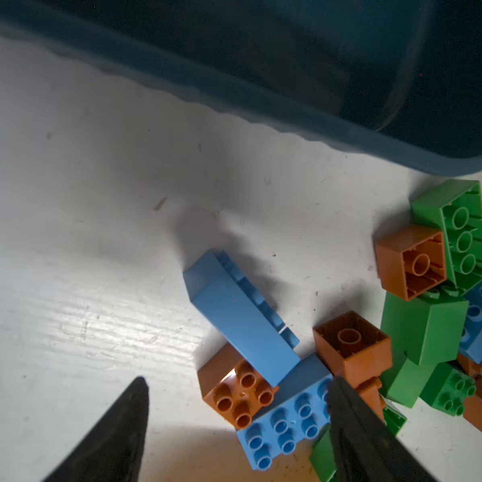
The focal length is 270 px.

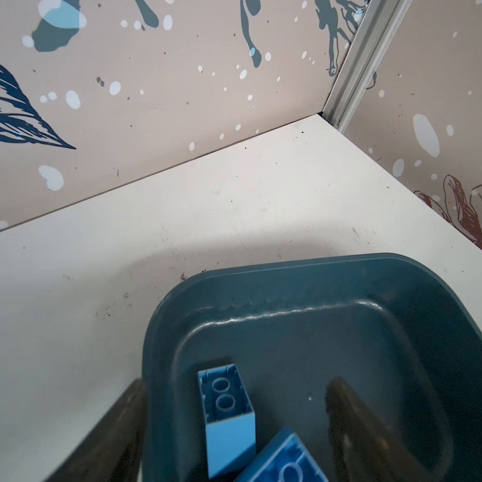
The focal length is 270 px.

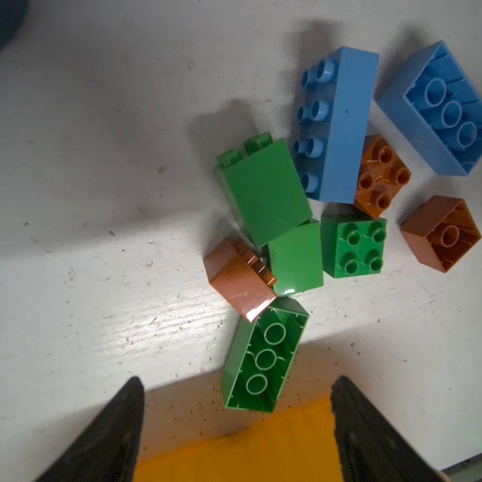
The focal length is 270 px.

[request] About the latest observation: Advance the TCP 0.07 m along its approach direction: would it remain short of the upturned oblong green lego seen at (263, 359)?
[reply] No
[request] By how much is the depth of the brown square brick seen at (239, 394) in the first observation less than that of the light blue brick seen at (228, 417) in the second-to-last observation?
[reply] 0.023 m
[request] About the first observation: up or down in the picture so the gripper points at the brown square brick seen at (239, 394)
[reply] Down
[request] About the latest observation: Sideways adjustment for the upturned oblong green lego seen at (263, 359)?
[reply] Right by 0.018 m
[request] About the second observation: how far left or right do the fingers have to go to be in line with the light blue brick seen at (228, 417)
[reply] Left by 0.004 m
